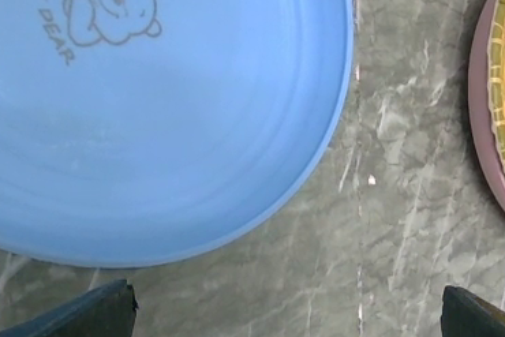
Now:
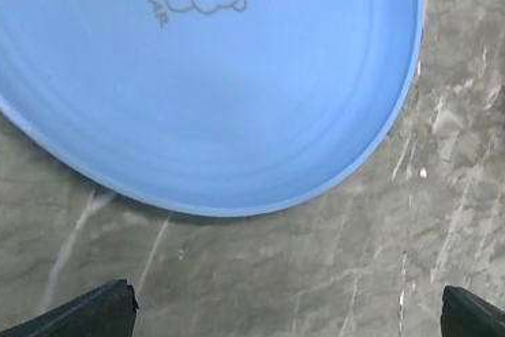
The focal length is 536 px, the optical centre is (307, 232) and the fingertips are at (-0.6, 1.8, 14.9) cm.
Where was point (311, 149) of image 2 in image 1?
[247, 175]
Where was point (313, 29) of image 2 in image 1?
[237, 45]
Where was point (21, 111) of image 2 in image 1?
out of view
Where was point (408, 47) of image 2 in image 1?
[340, 56]
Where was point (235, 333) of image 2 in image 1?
out of view
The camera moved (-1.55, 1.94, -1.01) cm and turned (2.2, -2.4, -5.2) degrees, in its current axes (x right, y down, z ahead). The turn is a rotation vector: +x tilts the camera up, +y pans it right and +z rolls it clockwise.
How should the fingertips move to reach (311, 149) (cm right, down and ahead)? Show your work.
Same point in image 1: (247, 175)
Lens distortion: small
With the camera's turn undone = (247, 175) rotated by (-2.2, 2.4, 5.2) degrees = (274, 192)
Parallax in y = 192 - 149 = 43 px
Pixels from centre = 192 - 232 = -40 px
Depth = (focal length · move down - pixels from centre · move ahead) / parallax = (536 · 1.94 - (-40) · (-1.01)) / 43 = (1039.84 - 40.4) / 43 = 999.44 / 43 = 23.2 cm
Right of the camera = (x - centre x) · depth / focal length = (311 - 307) · 23.2 / 536 = 0.2 cm
Down from the camera = (y - centre y) · depth / focal length = (149 - 232) · 23.2 / 536 = -3.6 cm
Offset = (right, down, depth) - fingertips = (0.2, -3.6, 23.2) - (-0.6, 1.8, 14.9) = (0.8, -5.4, 8.3) cm
Would the fingertips close on that exact spot? no
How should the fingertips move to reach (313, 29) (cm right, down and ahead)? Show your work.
Same point in image 1: (237, 45)
Lens distortion: small
With the camera's turn undone = (237, 45) rotated by (-2.2, 2.4, 5.2) degrees = (276, 64)
Parallax in x = 276 - 313 = -37 px
Pixels from centre = 276 - 307 = -31 px
Depth = (focal length · move right - pixels from centre · move ahead) / parallax = (536 · (-1.55) - (-31) · (-1.01)) / (-37) = (-830.8 - 31.31) / (-37) = -862.11 / (-37) = 23.3 cm
Right of the camera = (x - centre x) · depth / focal length = (313 - 307) · 23.3 / 536 = 0.3 cm
Down from the camera = (y - centre y) · depth / focal length = (29 - 232) · 23.3 / 536 = -8.8 cm
Offset = (right, down, depth) - fingertips = (0.3, -8.8, 23.3) - (-0.6, 1.8, 14.9) = (0.9, -10.6, 8.4) cm
Would the fingertips close on that exact spot? no
